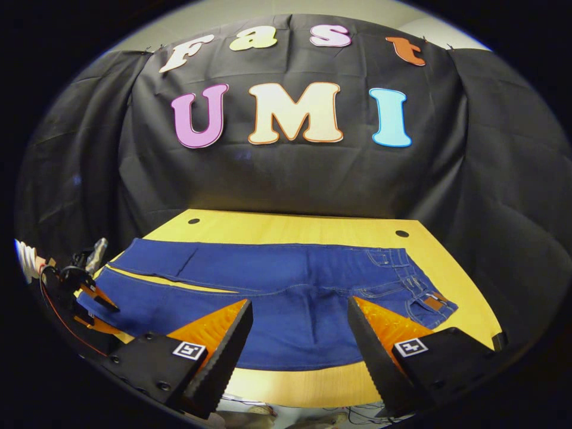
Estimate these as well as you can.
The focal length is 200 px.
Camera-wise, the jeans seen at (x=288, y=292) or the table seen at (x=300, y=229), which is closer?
jeans
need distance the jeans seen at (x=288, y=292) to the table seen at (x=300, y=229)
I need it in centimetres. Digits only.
29.8
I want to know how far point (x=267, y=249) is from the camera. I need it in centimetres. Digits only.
51.1
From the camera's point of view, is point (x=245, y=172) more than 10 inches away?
Yes
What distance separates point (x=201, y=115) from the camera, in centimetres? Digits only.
58.0
